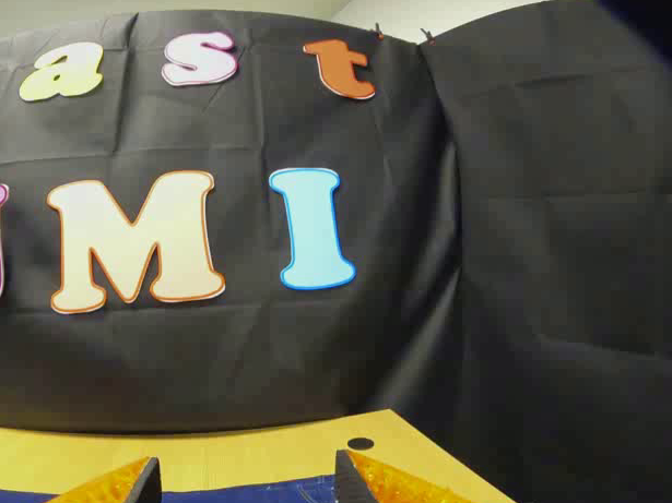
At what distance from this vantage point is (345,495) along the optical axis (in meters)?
0.108

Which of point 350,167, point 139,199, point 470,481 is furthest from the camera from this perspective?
point 350,167

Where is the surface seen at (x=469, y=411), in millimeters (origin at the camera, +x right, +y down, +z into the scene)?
(408, 479, 853)

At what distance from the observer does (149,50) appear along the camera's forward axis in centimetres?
65.8

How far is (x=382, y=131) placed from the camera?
2.989ft

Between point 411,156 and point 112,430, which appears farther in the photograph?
point 411,156

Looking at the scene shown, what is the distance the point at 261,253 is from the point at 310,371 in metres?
0.299

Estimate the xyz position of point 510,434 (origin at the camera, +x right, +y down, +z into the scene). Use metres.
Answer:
(0.505, 0.499, 0.731)

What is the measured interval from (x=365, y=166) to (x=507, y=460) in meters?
0.943

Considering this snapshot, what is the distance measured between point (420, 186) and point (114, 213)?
727 millimetres

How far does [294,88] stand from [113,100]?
1.417ft

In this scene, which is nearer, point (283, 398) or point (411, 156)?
point (283, 398)

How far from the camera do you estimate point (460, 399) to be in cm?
88.8

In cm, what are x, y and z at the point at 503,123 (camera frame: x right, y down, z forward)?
(49.7, -42.3, 86.0)

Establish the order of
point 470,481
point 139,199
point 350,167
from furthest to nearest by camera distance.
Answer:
point 350,167 → point 139,199 → point 470,481

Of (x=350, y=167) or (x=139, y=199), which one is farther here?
(x=350, y=167)

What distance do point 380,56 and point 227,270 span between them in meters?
0.913

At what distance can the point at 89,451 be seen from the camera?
17.20 inches

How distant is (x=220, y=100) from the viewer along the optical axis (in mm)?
713

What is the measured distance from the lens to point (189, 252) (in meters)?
0.628

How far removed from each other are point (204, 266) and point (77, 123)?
47.1 cm

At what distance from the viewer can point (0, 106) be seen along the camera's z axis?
473 millimetres

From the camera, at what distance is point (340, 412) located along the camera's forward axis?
729mm
